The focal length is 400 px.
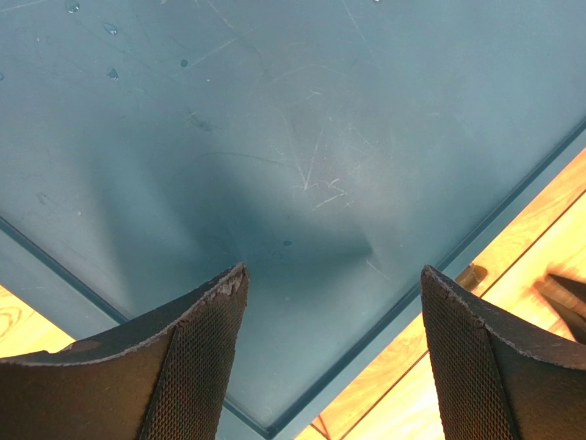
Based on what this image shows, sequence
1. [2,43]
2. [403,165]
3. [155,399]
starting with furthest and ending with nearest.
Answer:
1. [403,165]
2. [2,43]
3. [155,399]

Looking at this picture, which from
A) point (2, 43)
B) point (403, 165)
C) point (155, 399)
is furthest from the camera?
point (403, 165)

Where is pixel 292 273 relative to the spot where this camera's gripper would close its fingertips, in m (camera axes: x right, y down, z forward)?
(-0.014, 0.001, 0.013)

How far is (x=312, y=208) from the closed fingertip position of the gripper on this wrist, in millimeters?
28

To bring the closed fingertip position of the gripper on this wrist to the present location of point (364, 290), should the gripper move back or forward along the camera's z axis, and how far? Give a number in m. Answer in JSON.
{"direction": "forward", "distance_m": 0.022}

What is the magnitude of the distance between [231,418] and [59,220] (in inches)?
3.82

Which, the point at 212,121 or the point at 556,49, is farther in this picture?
the point at 556,49

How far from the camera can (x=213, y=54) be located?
13.9 cm

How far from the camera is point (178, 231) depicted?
14.6 centimetres

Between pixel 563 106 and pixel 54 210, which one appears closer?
pixel 54 210

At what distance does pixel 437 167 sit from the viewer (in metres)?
0.167

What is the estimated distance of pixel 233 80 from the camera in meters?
0.142

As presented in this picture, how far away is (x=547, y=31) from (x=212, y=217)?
16.7cm

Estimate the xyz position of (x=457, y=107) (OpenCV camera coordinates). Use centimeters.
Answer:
(7.1, -4.8, 16.4)

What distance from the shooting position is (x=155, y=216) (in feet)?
0.471

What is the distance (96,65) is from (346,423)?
0.352 metres

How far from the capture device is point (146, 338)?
0.083m

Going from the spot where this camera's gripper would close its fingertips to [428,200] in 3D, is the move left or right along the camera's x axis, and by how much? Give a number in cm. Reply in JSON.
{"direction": "right", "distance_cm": 4.5}

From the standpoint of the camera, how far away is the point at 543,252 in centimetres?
38.2

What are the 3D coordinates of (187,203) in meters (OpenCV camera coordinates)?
(-0.037, -0.006, 0.146)

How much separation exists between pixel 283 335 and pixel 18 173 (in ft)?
0.353

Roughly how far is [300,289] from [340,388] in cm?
4.8

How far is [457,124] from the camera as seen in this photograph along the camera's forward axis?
165 millimetres

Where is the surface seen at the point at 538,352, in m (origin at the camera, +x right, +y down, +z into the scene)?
(0.046, 0.025, 0.069)

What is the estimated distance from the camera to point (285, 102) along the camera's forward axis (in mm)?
148

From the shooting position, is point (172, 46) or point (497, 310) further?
point (172, 46)
